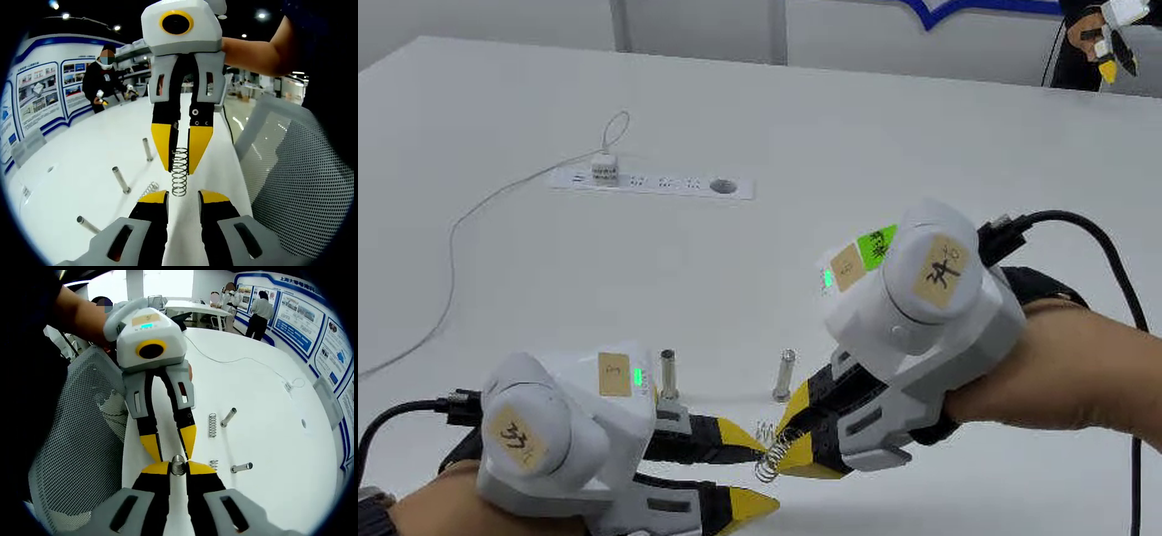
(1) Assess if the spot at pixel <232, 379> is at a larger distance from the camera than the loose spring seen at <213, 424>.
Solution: yes
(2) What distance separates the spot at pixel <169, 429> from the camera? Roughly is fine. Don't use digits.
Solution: two hundred thirty-seven millimetres
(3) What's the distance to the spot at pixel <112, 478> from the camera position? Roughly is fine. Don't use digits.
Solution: one hundred eighty-three millimetres
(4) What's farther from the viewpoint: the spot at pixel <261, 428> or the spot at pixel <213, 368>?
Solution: the spot at pixel <213, 368>
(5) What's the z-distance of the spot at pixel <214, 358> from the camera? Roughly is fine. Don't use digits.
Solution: three hundred ninety-seven millimetres
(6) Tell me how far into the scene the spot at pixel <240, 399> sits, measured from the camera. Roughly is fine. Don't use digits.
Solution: two hundred eighty-nine millimetres
